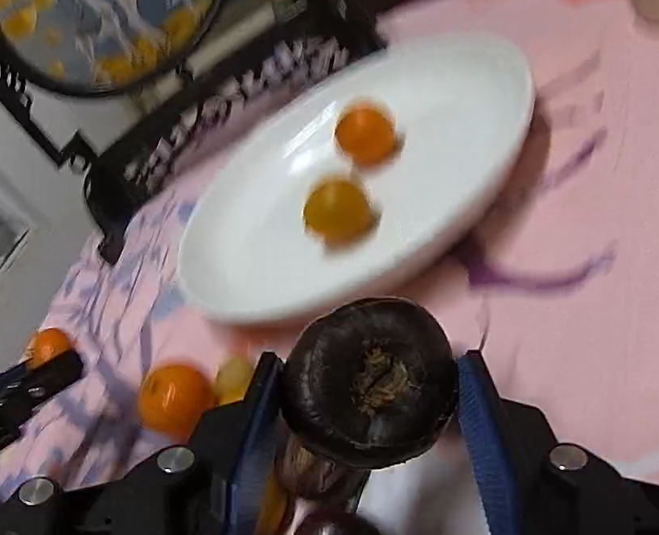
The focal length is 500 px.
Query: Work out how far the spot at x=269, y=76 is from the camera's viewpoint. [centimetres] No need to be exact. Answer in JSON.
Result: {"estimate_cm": 49}
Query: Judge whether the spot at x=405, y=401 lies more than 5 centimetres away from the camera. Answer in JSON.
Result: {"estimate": true}
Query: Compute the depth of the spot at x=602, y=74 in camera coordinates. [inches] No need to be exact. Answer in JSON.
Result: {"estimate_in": 10}
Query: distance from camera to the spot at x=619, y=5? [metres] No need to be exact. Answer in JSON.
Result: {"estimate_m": 0.30}
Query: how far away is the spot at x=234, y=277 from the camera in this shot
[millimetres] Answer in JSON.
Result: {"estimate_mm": 319}
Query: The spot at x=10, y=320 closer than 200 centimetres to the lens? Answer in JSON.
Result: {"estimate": true}
